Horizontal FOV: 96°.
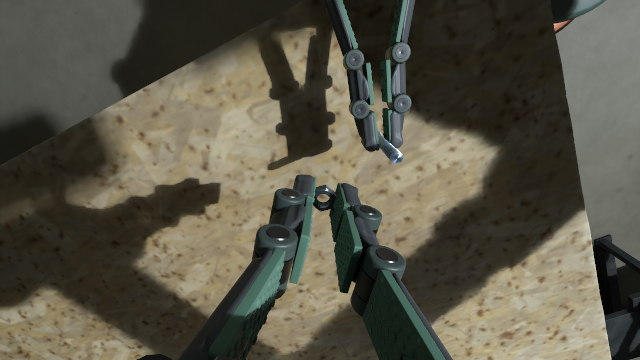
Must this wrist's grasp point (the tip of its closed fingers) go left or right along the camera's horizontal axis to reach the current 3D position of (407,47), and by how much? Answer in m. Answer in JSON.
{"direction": "right", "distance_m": 0.068}

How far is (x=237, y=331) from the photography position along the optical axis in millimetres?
68

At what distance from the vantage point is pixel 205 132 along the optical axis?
1.157 ft

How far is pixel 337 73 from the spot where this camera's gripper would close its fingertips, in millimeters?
213

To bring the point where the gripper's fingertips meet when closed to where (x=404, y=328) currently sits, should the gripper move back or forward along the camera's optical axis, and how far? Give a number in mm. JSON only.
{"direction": "back", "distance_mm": 83}

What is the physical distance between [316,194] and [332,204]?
0.012 metres

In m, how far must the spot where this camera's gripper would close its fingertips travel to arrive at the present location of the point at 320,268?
0.274

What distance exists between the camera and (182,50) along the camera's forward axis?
1154mm

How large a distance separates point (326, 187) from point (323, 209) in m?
0.014

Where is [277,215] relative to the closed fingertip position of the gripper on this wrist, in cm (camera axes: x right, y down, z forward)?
(-2.2, -0.1, -3.1)

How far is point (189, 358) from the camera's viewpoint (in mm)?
65

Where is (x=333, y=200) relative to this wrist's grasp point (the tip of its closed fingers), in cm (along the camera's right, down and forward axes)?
(0.6, -0.5, 1.1)

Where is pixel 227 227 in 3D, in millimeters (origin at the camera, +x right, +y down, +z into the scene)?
(-127, 65, 397)

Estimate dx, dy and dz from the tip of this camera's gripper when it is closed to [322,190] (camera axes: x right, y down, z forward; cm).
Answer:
(0.0, -1.1, 0.9)

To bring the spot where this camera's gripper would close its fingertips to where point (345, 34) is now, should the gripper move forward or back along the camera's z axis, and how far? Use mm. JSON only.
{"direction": "forward", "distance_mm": 59}

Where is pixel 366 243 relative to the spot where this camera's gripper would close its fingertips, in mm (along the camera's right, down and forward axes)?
(18, 10, -45)

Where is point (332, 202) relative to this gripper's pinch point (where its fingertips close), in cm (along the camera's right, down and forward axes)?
(0.6, -0.3, 1.2)

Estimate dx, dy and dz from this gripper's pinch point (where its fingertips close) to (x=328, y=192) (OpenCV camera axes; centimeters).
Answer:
(0.3, -1.0, 1.0)

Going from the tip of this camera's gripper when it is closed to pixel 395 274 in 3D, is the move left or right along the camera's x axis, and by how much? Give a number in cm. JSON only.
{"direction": "right", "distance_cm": 2.5}

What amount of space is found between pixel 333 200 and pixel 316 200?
0.035ft
